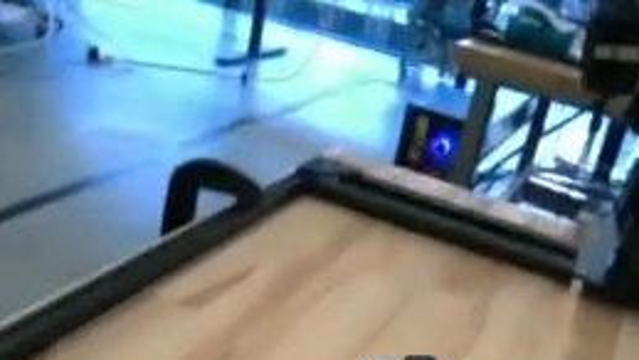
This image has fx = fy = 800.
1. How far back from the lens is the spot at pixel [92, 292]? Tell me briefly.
58.9 cm from the camera.
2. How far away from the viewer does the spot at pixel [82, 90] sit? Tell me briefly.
Around 402.9 cm.
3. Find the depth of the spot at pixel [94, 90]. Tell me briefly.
Depth: 407.3 cm.
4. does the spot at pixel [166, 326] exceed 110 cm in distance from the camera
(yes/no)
no
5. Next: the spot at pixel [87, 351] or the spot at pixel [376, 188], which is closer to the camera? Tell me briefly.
The spot at pixel [87, 351].
